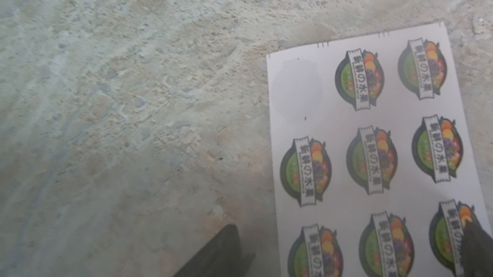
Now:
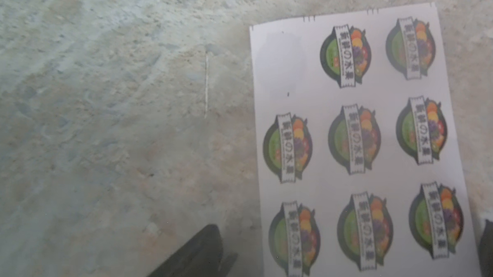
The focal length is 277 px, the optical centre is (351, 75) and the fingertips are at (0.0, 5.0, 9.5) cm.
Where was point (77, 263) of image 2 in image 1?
[142, 241]
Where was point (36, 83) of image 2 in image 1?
[118, 65]
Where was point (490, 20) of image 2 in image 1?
out of view
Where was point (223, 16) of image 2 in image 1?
[295, 16]
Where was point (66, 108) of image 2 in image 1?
[144, 90]
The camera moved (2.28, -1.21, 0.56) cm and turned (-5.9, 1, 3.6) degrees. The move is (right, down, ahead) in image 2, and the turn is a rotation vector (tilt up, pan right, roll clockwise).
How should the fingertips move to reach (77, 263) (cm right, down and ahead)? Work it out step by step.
Match in image 1: (142, 241)
Lens distortion: small
With the camera's turn undone = (142, 241) rotated by (5.9, -1, -3.6) degrees = (156, 218)
Parallax in x = 156 − 77 = 79 px
Pixels from centre = 156 − 351 = -195 px
Depth = (focal length × move right − pixels from centre × move ahead) / parallax = (277 × 2.28 − (-195) × 0.56) / 79 = (631.56 − (-109.2)) / 79 = 740.76 / 79 = 9.4 cm
Right of the camera ≈ -9.3 cm
Down from the camera ≈ 6.0 cm
From the fingertips = (right, down, depth) − fingertips = (-9.3, 6.0, 9.4) − (0.0, 5.0, 9.5) = (-9.3, 1.0, -0.1) cm
Between the fingers? no
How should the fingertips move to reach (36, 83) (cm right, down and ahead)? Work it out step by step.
Match in image 1: (118, 65)
Lens distortion: small
With the camera's turn undone = (118, 65) rotated by (5.9, -1, -3.6) degrees = (107, 51)
Parallax in x = 107 − 36 = 71 px
Pixels from centre = 107 − 351 = -244 px
Depth = (focal length × move right − pixels from centre × move ahead) / parallax = (277 × 2.28 − (-244) × 0.56) / 71 = (631.56 − (-136.64)) / 71 = 768.2 / 71 = 10.8 cm
Right of the camera = (x − centre x) × depth / focal length = (36 − 351) × 10.8 / 277 = -12.3 cm
Down from the camera = (y − centre y) × depth / focal length = (83 − 75) × 10.8 / 277 = 0.3 cm
From the fingertips = (right, down, depth) − fingertips = (-12.3, 0.3, 10.8) − (0.0, 5.0, 9.5) = (-12.3, -4.7, 1.3) cm
Between the fingers? no
